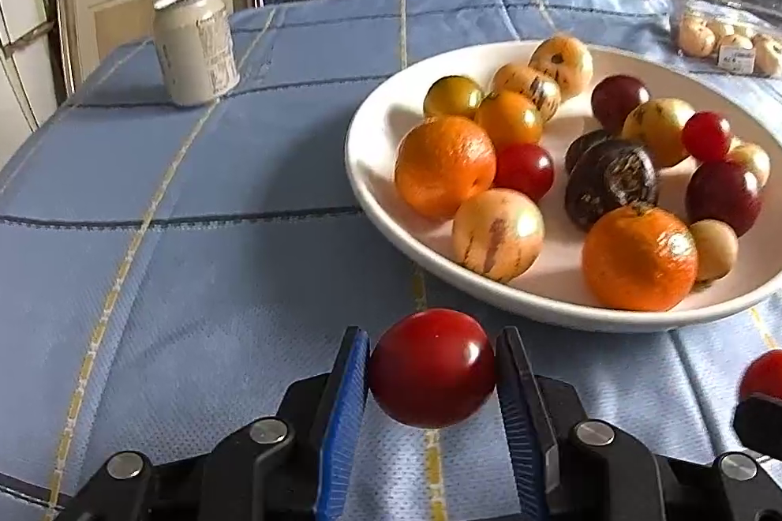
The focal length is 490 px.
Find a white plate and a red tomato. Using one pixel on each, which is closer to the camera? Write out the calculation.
White plate: pixel (766, 248), depth ~ 19.7 cm
Red tomato: pixel (432, 369), depth ~ 11.2 cm
Depths: 11.2 < 19.7
Answer: red tomato
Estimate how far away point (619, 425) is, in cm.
16.0
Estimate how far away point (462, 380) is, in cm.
11.2
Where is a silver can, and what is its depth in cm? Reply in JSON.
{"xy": [192, 20], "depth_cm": 31.5}
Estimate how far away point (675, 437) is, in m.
0.15
